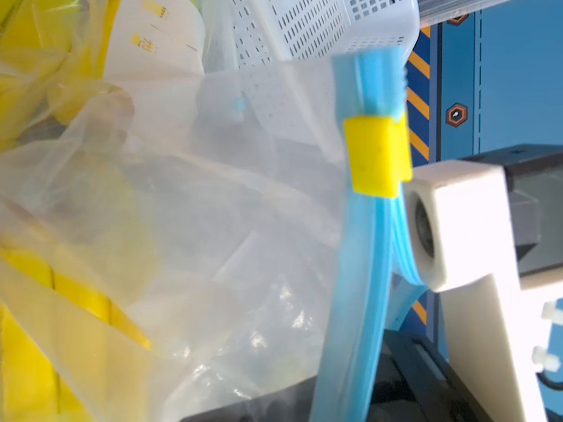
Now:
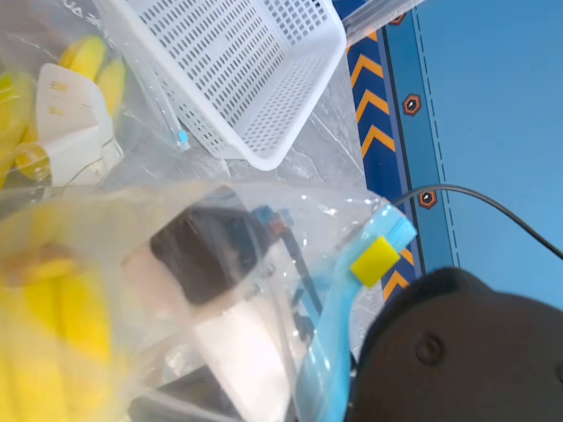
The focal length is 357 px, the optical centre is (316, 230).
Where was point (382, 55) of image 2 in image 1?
[433, 54]
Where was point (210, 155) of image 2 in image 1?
[261, 130]
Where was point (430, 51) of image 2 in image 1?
[489, 62]
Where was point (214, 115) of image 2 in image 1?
[298, 86]
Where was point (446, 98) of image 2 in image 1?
[496, 116]
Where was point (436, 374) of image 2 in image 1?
moved
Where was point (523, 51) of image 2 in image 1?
out of view
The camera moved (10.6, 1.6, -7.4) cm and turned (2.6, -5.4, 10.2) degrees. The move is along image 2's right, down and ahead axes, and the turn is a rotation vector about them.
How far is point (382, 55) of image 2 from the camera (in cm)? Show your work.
Match in image 1: (433, 54)
Lens distortion: small, but non-square pixels can throw off triangulation
Depth by eye ≈ 83.7 cm
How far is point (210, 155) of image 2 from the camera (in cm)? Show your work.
Match in image 1: (261, 130)
Lens distortion: small, but non-square pixels can throw off triangulation
Depth by eye ≈ 50.3 cm
